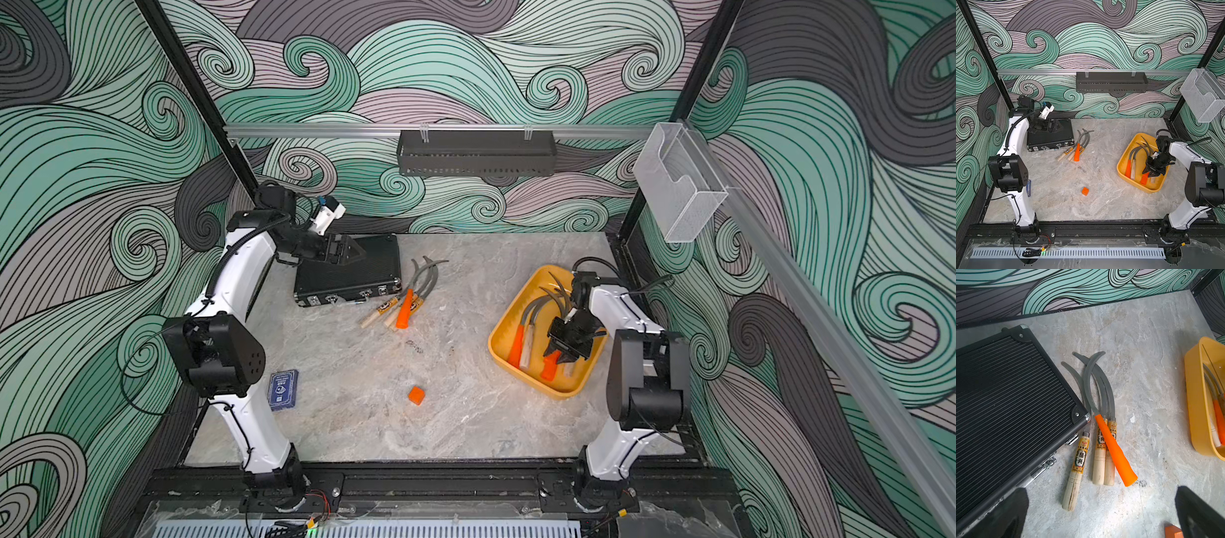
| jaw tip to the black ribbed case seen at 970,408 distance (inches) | 8.9 |
